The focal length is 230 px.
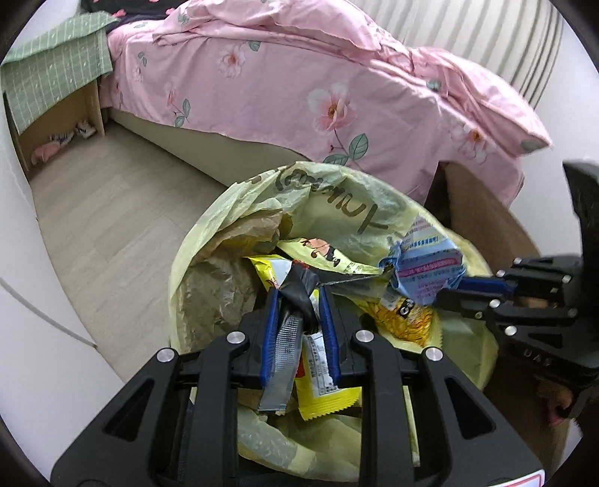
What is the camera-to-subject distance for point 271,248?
15.6 centimetres

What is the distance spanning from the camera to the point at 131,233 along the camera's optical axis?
2.064 feet

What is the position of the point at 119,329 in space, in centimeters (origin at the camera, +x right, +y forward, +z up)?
(-49.4, 46.1, -25.0)

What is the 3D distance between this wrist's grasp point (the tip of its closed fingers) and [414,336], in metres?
0.09

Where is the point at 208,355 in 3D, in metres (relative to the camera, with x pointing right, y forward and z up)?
(-0.030, 0.067, -0.039)

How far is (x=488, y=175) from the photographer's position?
34.2 centimetres

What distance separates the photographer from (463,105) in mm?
321

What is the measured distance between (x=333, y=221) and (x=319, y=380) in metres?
0.12

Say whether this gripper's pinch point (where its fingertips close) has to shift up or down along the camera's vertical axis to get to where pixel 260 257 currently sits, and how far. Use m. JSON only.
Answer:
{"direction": "up", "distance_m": 0.023}

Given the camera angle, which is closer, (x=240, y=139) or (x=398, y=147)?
(x=398, y=147)

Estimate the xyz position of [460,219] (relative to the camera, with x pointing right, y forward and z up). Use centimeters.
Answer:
(19.4, 22.3, 2.3)

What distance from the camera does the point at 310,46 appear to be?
1.174ft

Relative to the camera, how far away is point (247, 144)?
605mm

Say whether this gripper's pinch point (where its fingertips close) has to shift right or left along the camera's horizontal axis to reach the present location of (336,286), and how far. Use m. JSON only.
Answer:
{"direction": "right", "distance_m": 0.024}

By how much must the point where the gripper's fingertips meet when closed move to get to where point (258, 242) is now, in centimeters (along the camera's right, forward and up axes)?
(-2.4, 1.1, 3.3)

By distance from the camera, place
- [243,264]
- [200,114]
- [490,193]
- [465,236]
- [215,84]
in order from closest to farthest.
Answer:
[243,264] → [465,236] → [490,193] → [215,84] → [200,114]

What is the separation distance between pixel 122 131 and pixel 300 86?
1.16 metres

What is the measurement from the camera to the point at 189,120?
25.53 inches

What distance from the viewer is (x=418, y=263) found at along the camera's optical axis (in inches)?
5.57

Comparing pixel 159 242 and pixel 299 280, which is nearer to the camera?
pixel 299 280

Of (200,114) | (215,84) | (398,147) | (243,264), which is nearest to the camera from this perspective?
(243,264)

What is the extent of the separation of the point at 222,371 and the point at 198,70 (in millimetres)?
750

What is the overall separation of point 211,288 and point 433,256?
139 mm

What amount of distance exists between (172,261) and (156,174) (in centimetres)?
42.9

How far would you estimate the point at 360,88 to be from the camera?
0.38 metres

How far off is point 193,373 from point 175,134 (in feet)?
2.99

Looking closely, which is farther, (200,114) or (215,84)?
(200,114)
